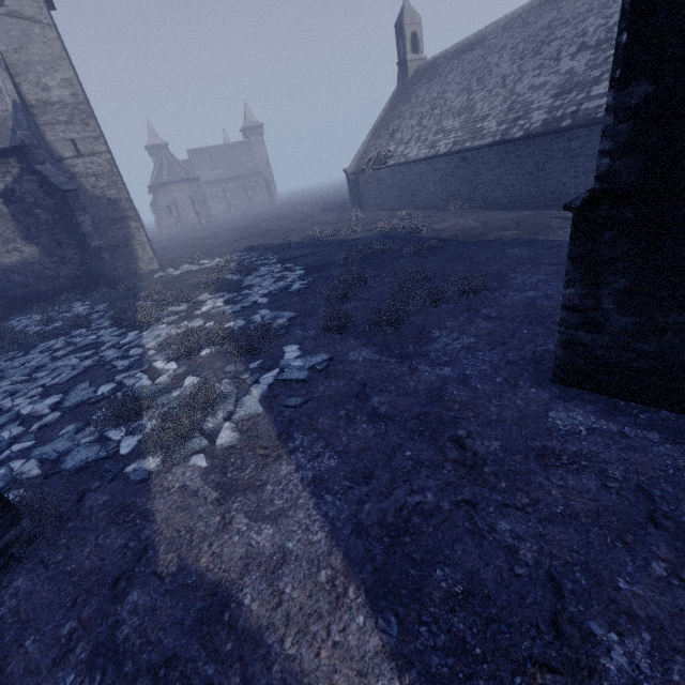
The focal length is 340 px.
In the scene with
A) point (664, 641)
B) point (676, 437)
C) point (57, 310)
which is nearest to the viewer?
point (664, 641)

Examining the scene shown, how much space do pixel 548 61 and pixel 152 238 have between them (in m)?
53.7

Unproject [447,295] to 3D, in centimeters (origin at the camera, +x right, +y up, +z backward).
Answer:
(230, 101, -746)

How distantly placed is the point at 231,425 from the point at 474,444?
326 centimetres

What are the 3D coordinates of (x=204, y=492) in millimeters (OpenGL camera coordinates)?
(-1598, -1748, -3980)

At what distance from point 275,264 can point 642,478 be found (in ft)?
45.0

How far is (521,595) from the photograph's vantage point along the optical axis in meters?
2.48

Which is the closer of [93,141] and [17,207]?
[17,207]

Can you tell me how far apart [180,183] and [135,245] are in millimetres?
41000

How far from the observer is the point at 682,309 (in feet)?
10.7

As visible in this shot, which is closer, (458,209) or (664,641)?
(664,641)

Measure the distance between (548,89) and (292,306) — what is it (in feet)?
49.4

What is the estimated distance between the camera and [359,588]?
2746 millimetres

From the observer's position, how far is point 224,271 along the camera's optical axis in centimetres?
1617

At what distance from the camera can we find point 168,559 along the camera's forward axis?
3.31m

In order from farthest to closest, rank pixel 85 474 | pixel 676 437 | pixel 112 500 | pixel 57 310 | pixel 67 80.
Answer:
1. pixel 67 80
2. pixel 57 310
3. pixel 85 474
4. pixel 112 500
5. pixel 676 437

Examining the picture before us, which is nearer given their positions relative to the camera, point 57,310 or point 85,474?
point 85,474

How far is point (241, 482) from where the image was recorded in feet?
13.2

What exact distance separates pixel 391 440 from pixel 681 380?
3047 millimetres

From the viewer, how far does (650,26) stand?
264 cm

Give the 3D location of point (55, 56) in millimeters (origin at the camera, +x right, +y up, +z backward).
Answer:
(-14028, 13976, -16719)

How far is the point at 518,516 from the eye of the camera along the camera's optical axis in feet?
9.86

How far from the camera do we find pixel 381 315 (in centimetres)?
682
